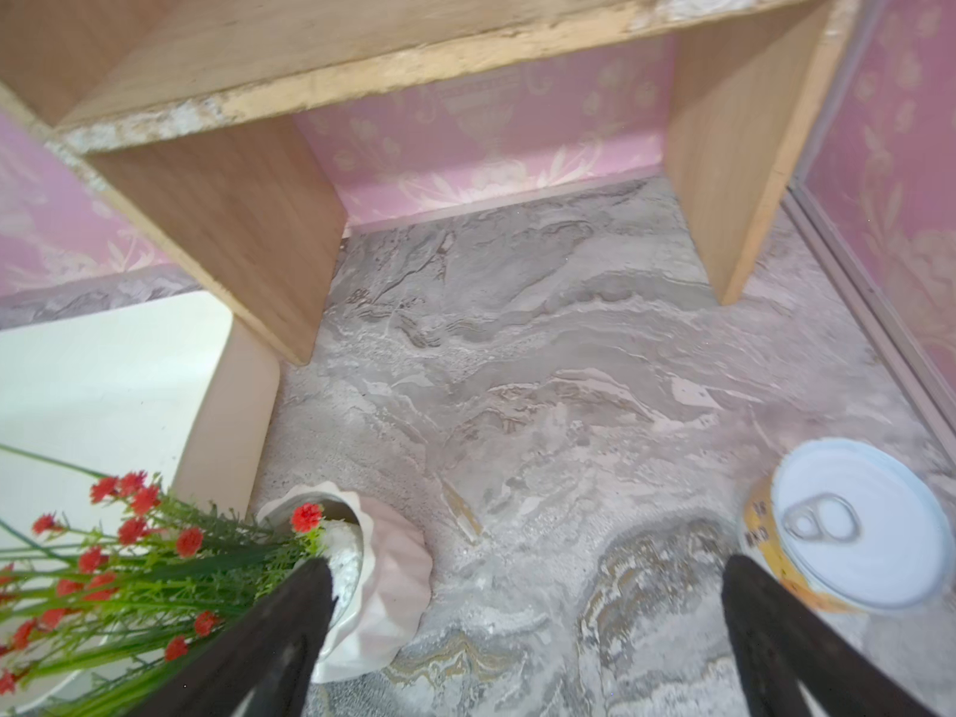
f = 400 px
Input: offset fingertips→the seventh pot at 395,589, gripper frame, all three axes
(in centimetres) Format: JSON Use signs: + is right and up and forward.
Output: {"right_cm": -6.9, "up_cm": -11.5, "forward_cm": 7.7}
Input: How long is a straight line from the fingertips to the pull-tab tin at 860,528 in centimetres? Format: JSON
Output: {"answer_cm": 19.0}
